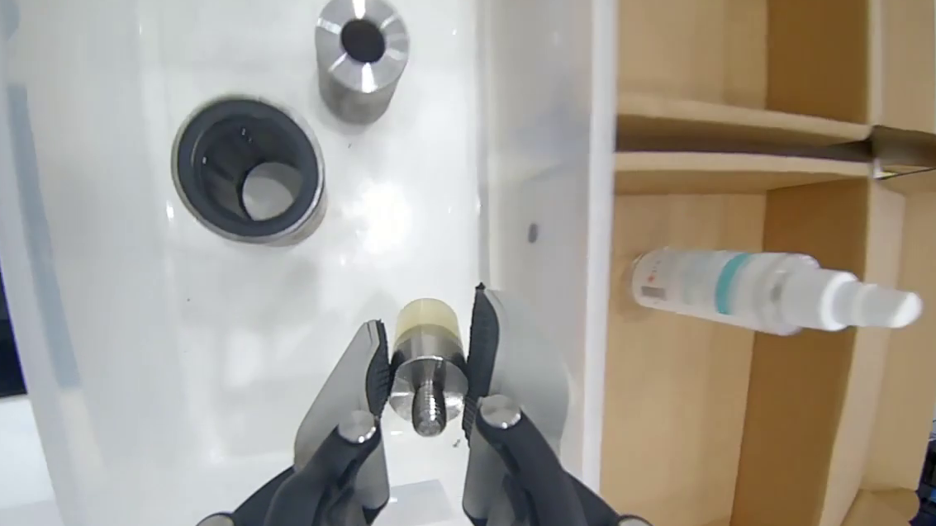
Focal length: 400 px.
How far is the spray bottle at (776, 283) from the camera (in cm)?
19.0
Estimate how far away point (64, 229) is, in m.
0.126
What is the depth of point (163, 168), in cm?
19.1
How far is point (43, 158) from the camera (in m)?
0.115
